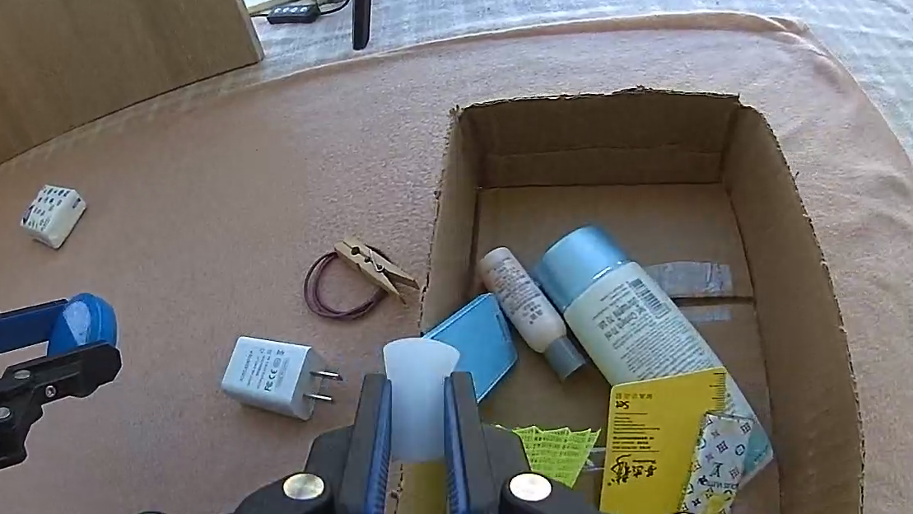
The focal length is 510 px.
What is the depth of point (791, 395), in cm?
17.7
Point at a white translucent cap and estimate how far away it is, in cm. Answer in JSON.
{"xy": [418, 395], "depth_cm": 11.7}
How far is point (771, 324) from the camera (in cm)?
20.4
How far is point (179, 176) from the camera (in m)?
0.405
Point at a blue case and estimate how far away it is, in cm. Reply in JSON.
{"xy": [472, 346], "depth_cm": 21.3}
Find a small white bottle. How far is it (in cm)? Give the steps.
Location: (525, 301)
Endpoints: (488, 253), (573, 372)
Apparent size = √((573 - 488)² + (372 - 253)²) = 146 px
Actual size ≈ 7.1 cm
Depth = focal length × actual size / apparent size = 510 × 7.1 / 146 = 24.8 cm
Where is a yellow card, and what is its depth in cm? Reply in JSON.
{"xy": [657, 441], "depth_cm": 17.6}
